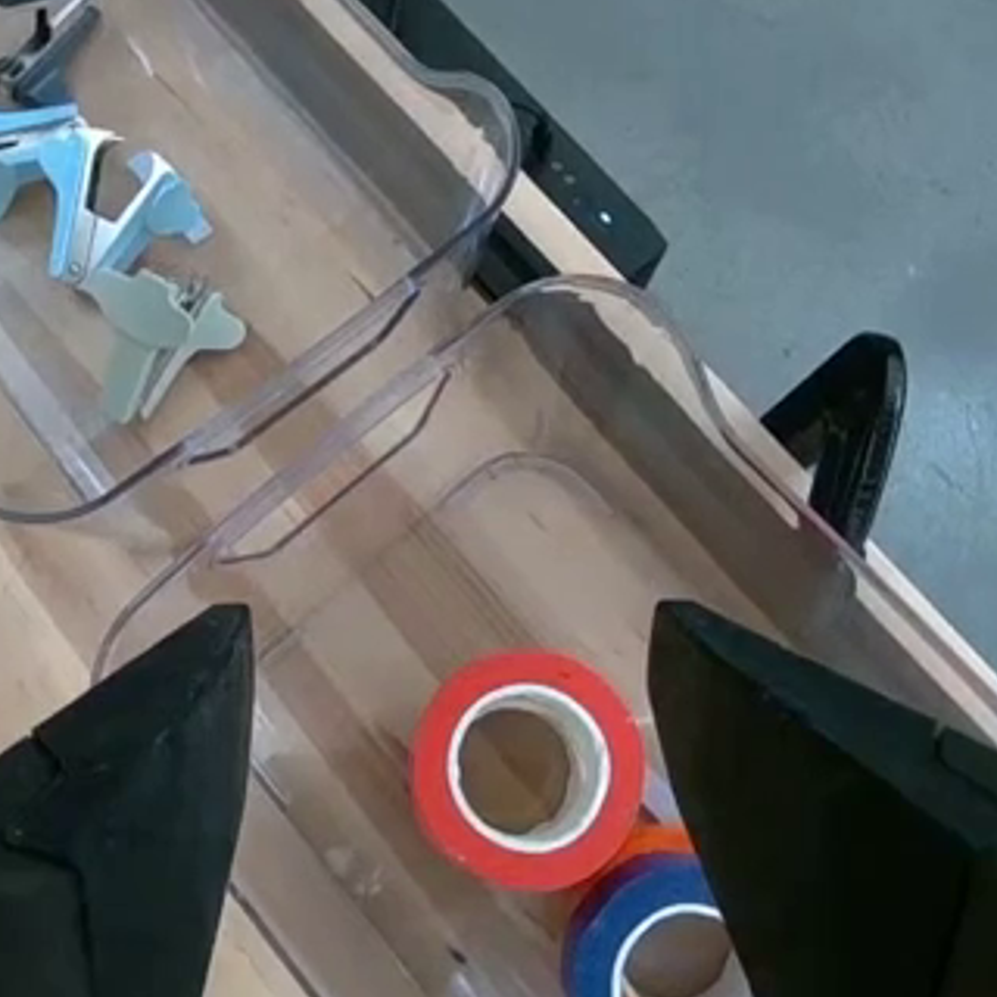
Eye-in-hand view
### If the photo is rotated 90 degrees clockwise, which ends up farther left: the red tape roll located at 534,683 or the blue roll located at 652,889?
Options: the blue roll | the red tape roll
the blue roll

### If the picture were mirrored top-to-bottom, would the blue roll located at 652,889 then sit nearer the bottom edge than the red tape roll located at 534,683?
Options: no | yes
no

